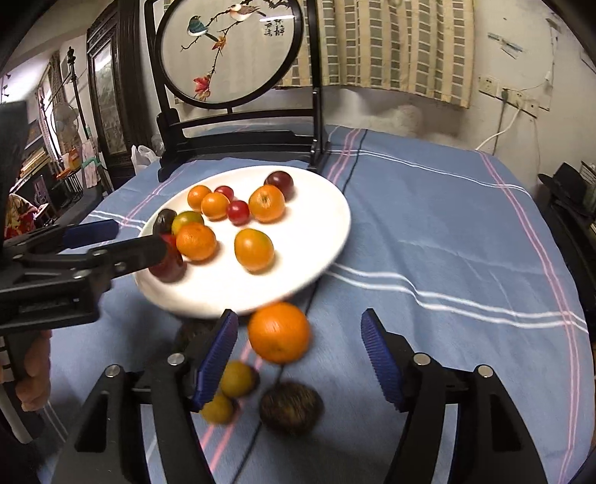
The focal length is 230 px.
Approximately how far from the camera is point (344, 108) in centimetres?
91.1

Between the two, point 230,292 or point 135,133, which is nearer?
point 230,292

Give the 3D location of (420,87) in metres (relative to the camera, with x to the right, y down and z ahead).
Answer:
(0.429, -0.553, 0.611)

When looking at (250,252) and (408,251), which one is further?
(408,251)

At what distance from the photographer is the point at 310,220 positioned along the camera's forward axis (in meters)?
0.275

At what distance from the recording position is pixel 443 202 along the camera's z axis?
0.305 m

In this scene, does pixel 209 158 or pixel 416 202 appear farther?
pixel 209 158

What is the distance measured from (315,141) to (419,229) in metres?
0.208

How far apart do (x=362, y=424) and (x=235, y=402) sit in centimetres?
9.4

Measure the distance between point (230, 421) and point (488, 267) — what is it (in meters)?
0.301

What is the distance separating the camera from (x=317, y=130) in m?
0.358

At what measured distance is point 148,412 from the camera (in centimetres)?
12.5

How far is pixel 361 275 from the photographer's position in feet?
0.720

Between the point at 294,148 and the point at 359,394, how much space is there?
386 mm

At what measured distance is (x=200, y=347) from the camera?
0.265ft

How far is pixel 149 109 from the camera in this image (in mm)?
1185

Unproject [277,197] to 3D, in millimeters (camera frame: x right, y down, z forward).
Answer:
(-24, -53, 271)
